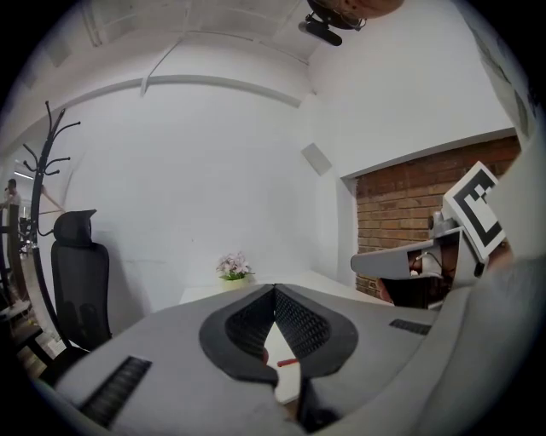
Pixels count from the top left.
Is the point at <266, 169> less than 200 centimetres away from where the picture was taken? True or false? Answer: true
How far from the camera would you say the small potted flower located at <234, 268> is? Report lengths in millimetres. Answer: 569
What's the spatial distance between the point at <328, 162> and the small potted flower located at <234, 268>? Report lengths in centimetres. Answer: 91.6
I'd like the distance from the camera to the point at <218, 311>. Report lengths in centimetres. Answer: 5.7
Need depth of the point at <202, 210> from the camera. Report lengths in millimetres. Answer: 656
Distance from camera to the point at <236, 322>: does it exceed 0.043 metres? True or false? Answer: true
